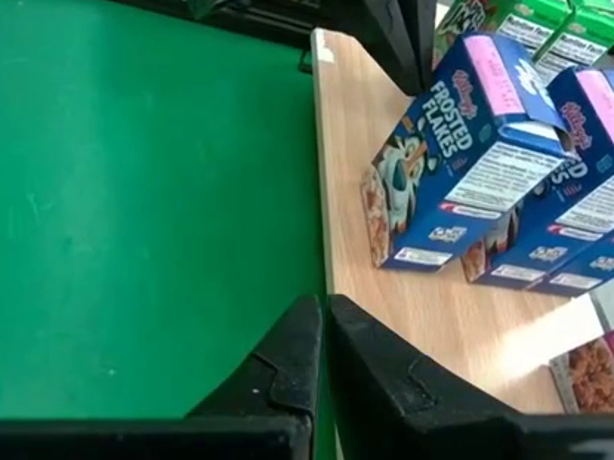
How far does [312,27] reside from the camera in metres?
0.48

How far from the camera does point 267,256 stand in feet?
1.08

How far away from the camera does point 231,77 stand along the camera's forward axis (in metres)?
0.42

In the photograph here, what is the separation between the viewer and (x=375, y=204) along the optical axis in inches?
12.09

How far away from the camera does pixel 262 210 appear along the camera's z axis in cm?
34.9

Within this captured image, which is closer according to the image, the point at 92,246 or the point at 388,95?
the point at 92,246

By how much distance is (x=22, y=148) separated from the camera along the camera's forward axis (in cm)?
31.3

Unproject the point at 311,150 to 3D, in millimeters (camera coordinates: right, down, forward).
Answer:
(3, -66, 402)

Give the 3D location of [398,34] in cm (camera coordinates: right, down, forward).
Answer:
(4.4, -9.5, 23.8)

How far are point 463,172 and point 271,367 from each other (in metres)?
0.18

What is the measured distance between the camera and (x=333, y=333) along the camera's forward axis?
8.9cm

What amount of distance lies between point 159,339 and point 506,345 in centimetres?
20.8

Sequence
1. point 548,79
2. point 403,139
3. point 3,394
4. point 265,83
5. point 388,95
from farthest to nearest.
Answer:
point 265,83, point 388,95, point 548,79, point 403,139, point 3,394

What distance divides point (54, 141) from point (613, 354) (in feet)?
1.20

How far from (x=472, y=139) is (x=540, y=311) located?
0.16 metres

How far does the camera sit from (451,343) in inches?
11.18

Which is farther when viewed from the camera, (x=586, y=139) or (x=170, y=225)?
(x=170, y=225)

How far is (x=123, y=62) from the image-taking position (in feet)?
1.28

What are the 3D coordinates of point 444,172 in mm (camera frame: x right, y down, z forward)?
(67, -28, 239)

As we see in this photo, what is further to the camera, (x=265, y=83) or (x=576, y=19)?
(x=265, y=83)

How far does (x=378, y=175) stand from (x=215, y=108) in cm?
16.1

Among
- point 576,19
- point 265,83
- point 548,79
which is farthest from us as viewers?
point 265,83

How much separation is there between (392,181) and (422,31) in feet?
0.27
